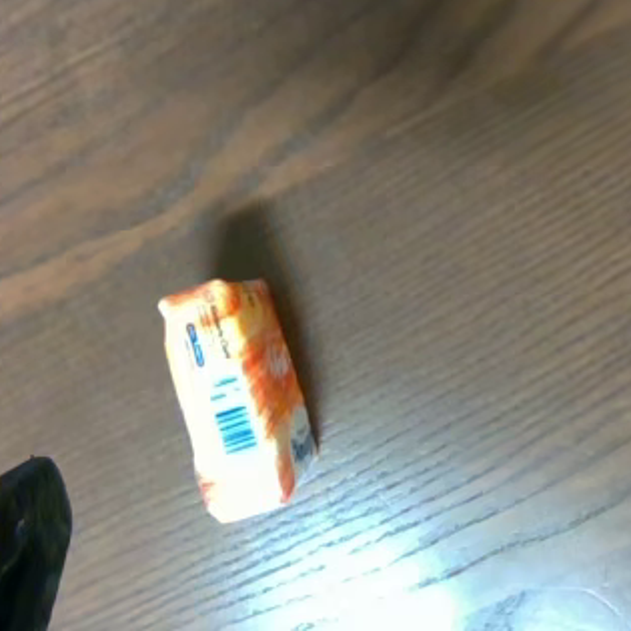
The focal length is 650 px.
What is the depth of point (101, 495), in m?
0.26
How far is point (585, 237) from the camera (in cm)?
24.9
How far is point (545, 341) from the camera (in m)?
0.25
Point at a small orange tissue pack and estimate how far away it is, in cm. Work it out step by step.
Pixel: (241, 401)
Opposite edges: (211, 281), (267, 508)
Size in pixels = √((267 − 211)² + (508 − 281)²) = 234 px
Physical size ≈ 7.4 cm
Distance from the camera = focal length × physical size ÷ size in pixels = 650 × 7.4 ÷ 234 = 20.6 cm
